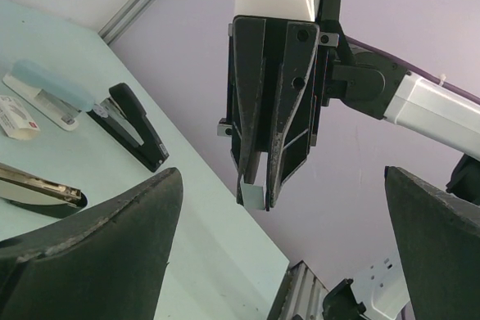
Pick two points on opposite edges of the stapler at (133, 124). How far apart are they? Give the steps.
True span ≈ 13.4 cm
Edges: (106, 99), (168, 155)
Span in pixels = √((168 − 106)² + (155 − 99)²) = 84 px
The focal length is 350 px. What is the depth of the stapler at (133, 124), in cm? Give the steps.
Depth = focal length × true span / span in pixels = 350 × 13.4 / 84 = 55.8 cm
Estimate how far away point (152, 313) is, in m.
0.117
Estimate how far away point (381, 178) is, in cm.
80.0
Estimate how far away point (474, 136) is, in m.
0.385
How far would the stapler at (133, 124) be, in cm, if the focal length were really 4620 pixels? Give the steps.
Depth = focal length × true span / span in pixels = 4620 × 13.4 / 84 = 737.0 cm
